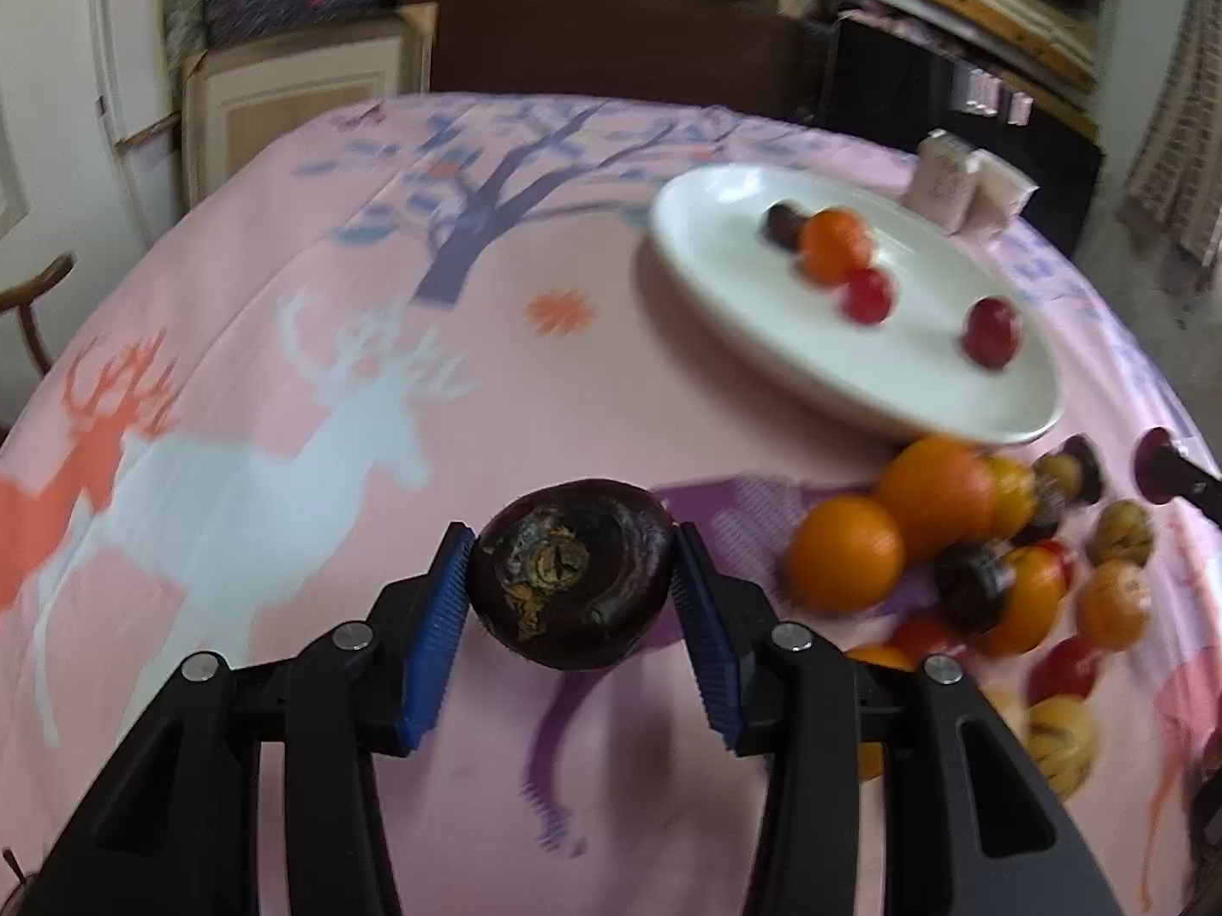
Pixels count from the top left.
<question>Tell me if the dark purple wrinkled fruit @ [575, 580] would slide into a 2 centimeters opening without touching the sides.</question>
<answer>No</answer>
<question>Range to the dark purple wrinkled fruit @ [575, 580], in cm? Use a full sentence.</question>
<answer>From the viewpoint of this photo, the dark purple wrinkled fruit @ [575, 580] is 10.2 centimeters away.</answer>
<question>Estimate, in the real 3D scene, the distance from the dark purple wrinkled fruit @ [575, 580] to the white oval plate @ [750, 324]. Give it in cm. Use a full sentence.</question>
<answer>Measured in 3D, the distance from the dark purple wrinkled fruit @ [575, 580] to the white oval plate @ [750, 324] is 12.4 centimeters.</answer>
